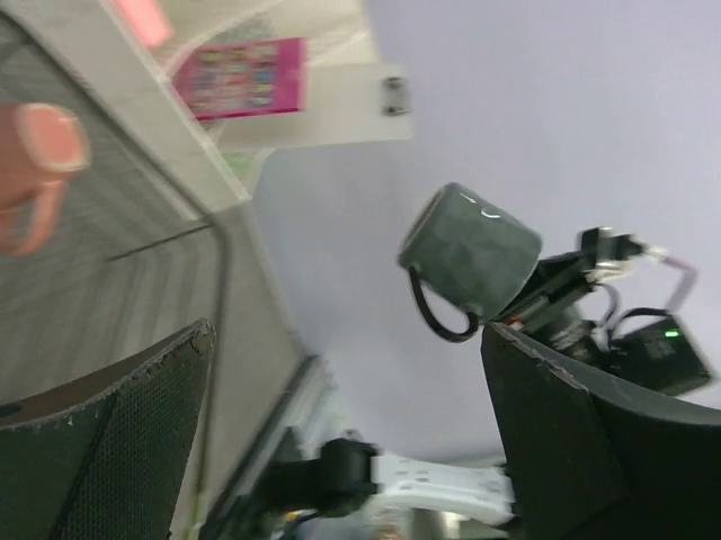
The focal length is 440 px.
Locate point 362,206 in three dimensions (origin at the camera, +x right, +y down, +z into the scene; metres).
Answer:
(0.001, -0.118, 0.788)

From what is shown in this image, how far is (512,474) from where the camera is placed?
0.12m

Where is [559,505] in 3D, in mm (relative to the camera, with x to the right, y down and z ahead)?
(42, 50, 94)

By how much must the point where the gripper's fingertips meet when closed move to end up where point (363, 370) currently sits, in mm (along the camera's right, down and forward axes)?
(7, 180, 746)

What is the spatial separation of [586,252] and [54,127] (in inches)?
16.24

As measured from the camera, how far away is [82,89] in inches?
17.40

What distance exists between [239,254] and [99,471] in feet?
1.96

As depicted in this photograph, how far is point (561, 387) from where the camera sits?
92 millimetres

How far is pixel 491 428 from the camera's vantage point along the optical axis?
34.52 inches

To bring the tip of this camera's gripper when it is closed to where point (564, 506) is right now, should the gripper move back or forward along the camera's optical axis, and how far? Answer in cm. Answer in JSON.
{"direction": "back", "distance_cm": 5.8}

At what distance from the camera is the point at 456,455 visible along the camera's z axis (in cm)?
91.5

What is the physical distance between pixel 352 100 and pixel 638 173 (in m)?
0.46

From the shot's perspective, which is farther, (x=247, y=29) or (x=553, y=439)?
(x=247, y=29)

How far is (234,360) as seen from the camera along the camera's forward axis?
0.59m

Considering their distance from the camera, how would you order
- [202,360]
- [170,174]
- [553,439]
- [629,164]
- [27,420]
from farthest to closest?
1. [629,164]
2. [170,174]
3. [202,360]
4. [553,439]
5. [27,420]

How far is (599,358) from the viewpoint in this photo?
0.38m

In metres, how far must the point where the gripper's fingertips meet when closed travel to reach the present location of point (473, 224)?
0.20

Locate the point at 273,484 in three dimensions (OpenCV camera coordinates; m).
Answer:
(-0.117, 0.280, 0.579)

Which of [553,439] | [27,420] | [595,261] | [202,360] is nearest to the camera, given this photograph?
[27,420]

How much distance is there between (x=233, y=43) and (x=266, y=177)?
0.860 ft

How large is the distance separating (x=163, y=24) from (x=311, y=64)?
191 mm

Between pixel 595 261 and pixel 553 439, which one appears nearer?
pixel 553 439

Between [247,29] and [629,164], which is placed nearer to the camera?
[247,29]

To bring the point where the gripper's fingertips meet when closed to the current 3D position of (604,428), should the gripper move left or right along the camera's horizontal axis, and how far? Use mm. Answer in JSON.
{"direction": "right", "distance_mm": 46}

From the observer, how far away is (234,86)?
0.53 metres

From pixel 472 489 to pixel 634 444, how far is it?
57.1 cm

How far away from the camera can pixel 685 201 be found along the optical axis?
2.234 feet
